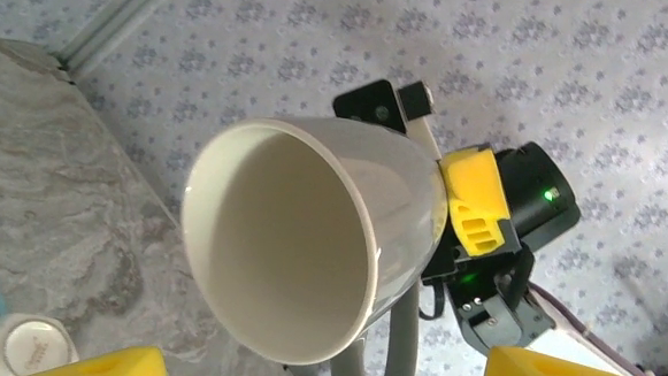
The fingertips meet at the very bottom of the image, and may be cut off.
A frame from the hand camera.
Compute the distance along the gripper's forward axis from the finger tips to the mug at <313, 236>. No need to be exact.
10 cm.
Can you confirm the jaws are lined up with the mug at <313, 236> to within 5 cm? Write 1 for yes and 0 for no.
1
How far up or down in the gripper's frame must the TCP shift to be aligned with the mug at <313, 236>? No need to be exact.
Down by 2 cm.
